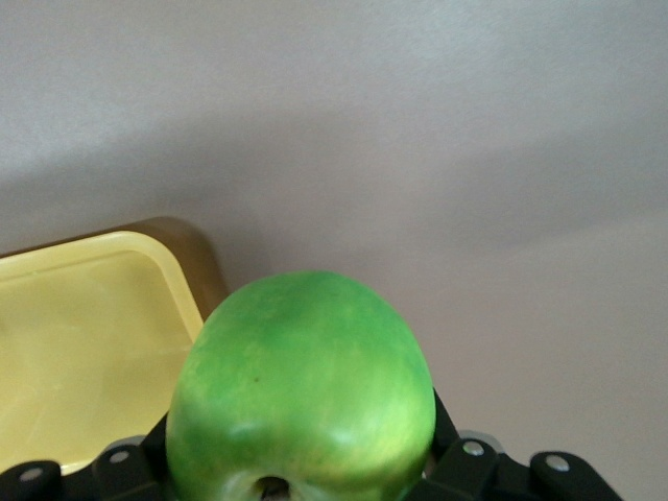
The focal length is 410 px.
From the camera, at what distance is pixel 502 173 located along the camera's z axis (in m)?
0.301

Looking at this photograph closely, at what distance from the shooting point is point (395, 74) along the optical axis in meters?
0.274

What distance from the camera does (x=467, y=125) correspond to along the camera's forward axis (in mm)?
287

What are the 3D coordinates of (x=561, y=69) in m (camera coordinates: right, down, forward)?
(0.154, -0.125, 0.274)

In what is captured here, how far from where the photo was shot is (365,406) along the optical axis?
0.321 feet

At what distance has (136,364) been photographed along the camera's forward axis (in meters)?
0.360

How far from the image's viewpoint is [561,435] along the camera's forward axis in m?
0.402

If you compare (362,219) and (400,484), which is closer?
(400,484)

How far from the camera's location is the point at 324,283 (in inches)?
5.16

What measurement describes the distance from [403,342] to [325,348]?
0.028m

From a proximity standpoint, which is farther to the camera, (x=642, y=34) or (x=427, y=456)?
(x=642, y=34)

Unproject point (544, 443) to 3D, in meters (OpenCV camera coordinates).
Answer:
(0.211, 0.194, 0.406)

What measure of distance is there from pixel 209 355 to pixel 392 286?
0.789 feet

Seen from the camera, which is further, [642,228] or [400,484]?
[642,228]

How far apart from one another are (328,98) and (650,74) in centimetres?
22.3

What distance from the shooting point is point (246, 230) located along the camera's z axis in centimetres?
31.5

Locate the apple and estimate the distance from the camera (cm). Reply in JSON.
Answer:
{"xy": [302, 386], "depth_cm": 9.7}

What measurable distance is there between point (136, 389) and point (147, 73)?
27.4cm
